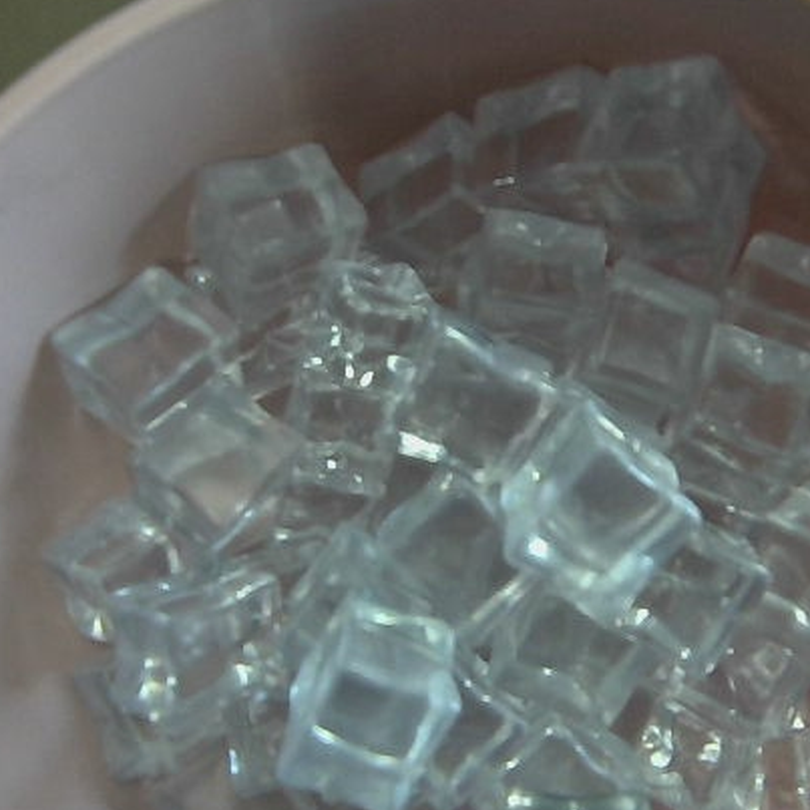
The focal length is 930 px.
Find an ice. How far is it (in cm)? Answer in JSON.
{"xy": [155, 338], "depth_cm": 16.7}
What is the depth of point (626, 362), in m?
0.164
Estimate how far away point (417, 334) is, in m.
0.161
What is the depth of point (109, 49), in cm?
11.0
